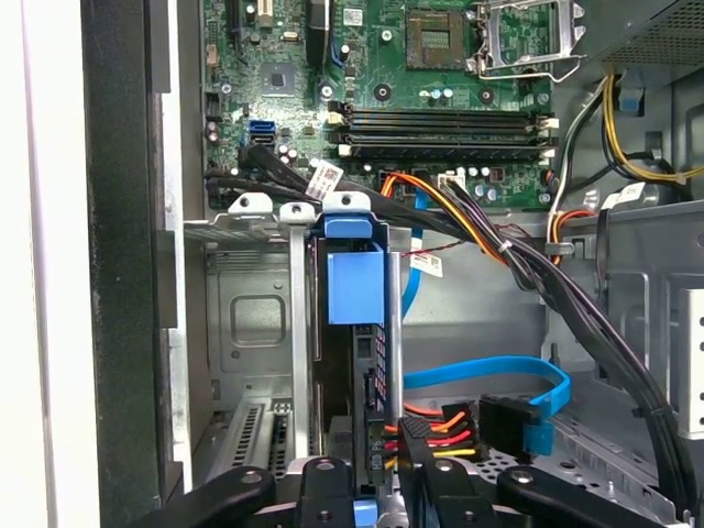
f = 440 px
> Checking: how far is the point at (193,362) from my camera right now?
24.2cm
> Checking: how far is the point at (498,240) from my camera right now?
25.4cm
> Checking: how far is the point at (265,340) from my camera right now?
30.9cm
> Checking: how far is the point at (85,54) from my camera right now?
13.2cm
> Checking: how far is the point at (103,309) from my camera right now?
13.4cm
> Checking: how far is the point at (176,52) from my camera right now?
14.2cm
